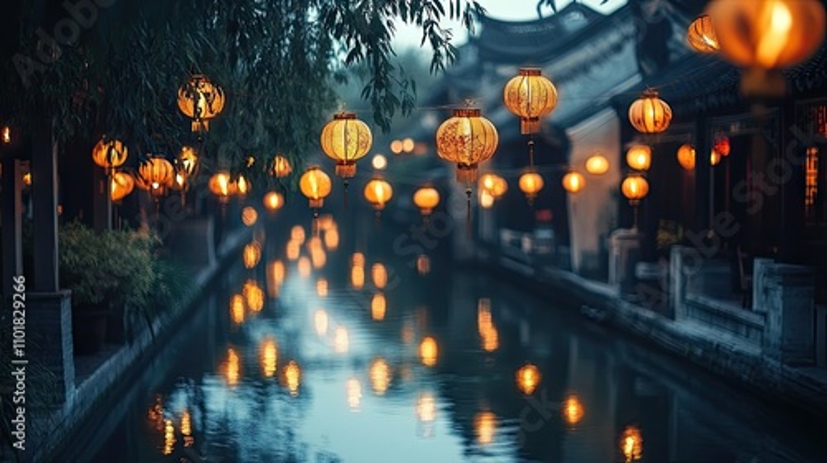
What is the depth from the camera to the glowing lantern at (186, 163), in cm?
1433.6
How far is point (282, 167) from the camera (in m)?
13.148
